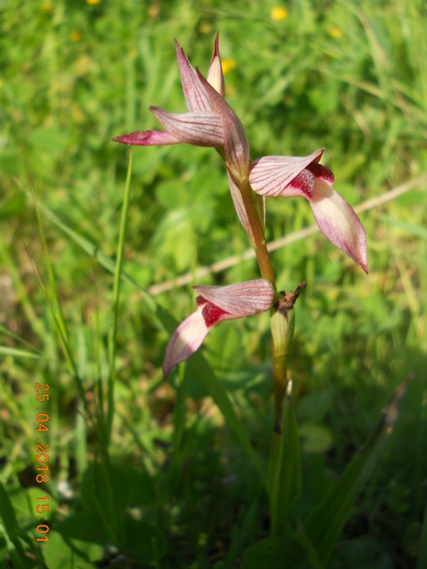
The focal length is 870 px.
Tip to tip, the serapias flower @ x=200, y=117 measures about 4.4 cm.
The breadth of the green flower stem @ x=280, y=352 is about 0.4 cm.
The serapias flower @ x=200, y=117 measures 2.9 cm across.
